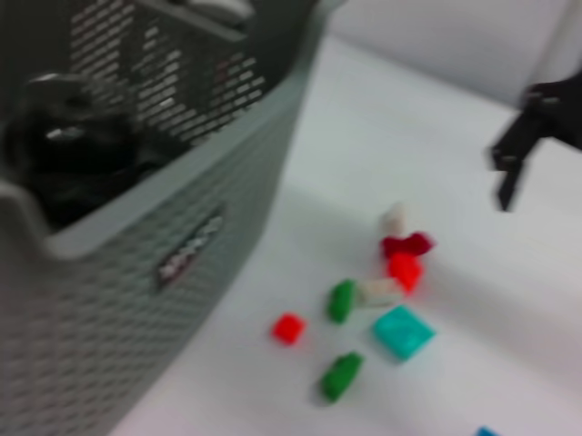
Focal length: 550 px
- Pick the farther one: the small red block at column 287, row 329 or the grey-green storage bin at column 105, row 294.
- That would be the small red block.
